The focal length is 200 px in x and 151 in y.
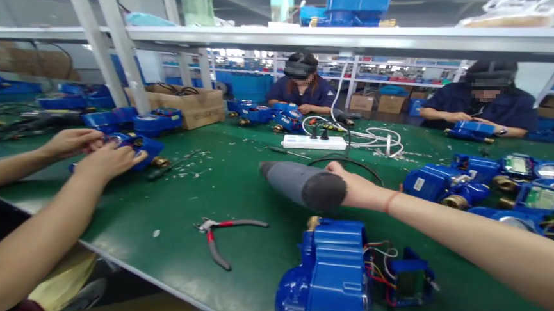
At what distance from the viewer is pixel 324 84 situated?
4.194ft

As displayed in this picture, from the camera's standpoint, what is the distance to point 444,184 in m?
0.402

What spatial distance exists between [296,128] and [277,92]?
0.649 metres

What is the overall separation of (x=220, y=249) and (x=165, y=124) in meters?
0.667

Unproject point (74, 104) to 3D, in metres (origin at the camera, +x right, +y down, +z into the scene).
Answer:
(-0.970, -0.338, 1.119)

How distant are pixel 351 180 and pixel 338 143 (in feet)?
1.451

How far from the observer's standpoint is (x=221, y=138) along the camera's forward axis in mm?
844

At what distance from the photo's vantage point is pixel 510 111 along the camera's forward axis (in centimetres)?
83.6

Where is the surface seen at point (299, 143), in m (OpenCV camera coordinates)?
(0.084, -0.059, 0.738)

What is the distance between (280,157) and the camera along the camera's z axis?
69.4 cm

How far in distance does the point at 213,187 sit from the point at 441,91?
1.527m

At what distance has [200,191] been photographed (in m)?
0.521

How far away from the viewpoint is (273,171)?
15.30 inches

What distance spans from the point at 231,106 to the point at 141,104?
0.386m

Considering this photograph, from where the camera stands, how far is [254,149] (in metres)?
0.741

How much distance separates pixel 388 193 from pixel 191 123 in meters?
0.854

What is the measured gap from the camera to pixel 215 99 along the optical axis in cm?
98.1

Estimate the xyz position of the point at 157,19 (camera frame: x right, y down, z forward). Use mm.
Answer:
(-360, -551, 620)
